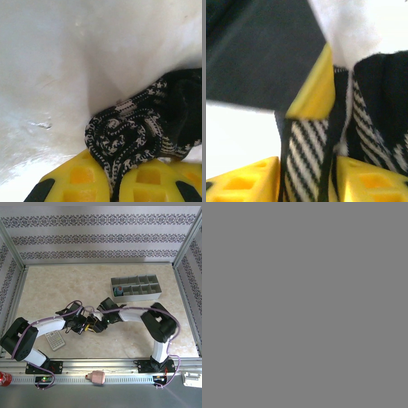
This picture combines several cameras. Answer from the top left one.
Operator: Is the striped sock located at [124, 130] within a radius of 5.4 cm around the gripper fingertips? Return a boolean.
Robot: True
